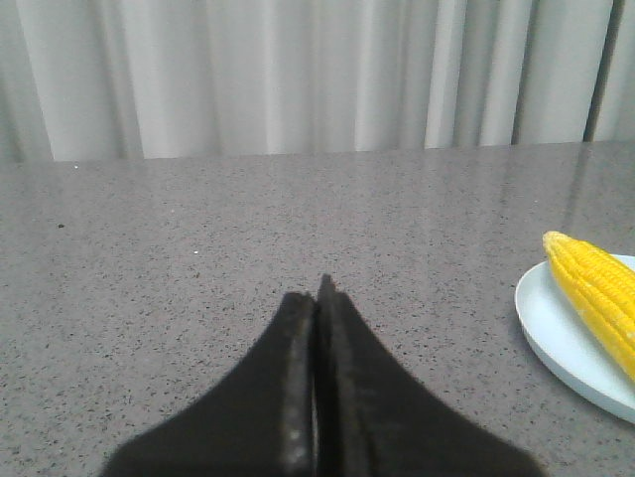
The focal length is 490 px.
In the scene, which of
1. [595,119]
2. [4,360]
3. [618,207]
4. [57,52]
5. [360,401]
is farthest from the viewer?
[595,119]

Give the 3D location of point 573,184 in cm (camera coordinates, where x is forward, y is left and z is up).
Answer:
(60.7, -31.6, 4.0)

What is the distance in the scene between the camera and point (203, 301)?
397mm

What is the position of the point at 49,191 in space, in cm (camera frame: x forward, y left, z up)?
(60.8, 33.4, 3.1)

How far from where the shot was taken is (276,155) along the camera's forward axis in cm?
72.2

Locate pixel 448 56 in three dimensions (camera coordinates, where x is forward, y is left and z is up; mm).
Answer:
(674, -180, 221)

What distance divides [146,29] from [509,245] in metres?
0.517

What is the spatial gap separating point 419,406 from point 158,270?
1.314 ft

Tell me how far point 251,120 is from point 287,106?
2.26 inches

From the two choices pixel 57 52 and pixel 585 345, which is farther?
pixel 57 52

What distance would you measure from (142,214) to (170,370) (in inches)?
10.26

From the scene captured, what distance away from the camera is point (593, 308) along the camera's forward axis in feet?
1.088

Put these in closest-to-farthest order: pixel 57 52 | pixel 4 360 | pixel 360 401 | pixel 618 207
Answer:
pixel 360 401 < pixel 4 360 < pixel 618 207 < pixel 57 52

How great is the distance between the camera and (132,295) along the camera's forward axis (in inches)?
16.02

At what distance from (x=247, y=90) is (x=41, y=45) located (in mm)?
270

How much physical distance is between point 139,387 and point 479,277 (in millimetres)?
282

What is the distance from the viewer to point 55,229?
0.515m

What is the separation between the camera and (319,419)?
0.098 metres

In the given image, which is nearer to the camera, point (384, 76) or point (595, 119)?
point (384, 76)

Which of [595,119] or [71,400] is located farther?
[595,119]

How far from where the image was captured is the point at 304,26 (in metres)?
0.660

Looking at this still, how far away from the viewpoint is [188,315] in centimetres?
38.1

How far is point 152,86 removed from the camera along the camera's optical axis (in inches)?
26.33
